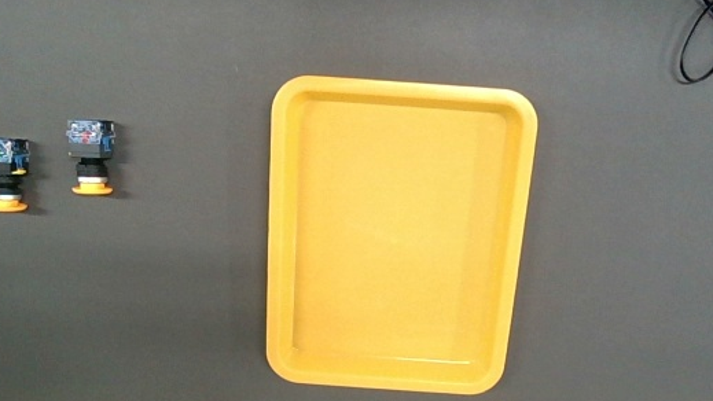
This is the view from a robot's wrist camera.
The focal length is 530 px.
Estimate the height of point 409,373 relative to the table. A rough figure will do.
2 centimetres.
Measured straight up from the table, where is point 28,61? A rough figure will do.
0 centimetres.
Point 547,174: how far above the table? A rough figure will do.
0 centimetres.
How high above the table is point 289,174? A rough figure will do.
2 centimetres.
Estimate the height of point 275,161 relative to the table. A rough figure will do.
3 centimetres.
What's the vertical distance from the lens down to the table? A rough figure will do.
57 centimetres.
